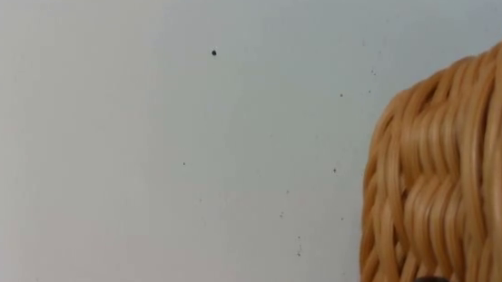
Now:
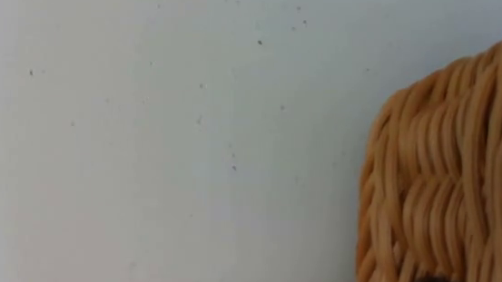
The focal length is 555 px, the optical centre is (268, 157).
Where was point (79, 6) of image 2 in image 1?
[228, 128]
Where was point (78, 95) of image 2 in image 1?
[214, 185]
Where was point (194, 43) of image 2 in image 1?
[296, 164]
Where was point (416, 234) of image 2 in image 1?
moved
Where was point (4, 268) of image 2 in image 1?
out of view
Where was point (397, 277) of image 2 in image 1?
moved
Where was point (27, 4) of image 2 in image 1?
[197, 121]
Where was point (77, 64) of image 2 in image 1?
[218, 165]
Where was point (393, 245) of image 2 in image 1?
moved
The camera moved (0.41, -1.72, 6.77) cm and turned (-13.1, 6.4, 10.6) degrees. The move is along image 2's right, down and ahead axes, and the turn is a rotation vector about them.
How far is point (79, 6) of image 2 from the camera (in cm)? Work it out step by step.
Same point in image 1: (228, 128)
Lens distortion: small
With the camera's turn undone = (228, 128) rotated by (13.1, -6.4, -10.6) degrees = (145, 10)
Shift in x = 145 − 79 = 66 px
Pixels from centre = 145 − 268 = -123 px
Depth = (focal length × move right − pixels from centre × move ahead) ÷ shift = (555 × 0.41 − (-123) × 6.77) ÷ 66 = (227.55 − (-832.71)) ÷ 66 = 1060.26 ÷ 66 = 16.1 cm
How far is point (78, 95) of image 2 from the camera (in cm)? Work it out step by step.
Same point in image 1: (214, 185)
Lens distortion: small
With the camera's turn undone = (214, 185) rotated by (13.1, -6.4, -10.6) degrees = (144, 73)
Shift in x = 144 − 78 = 66 px
Pixels from centre = 144 − 268 = -124 px
Depth = (focal length × move right − pixels from centre × move ahead) ÷ shift = (555 × 0.41 − (-124) × 6.77) ÷ 66 = (227.55 − (-839.48)) ÷ 66 = 1067.03 ÷ 66 = 16.2 cm
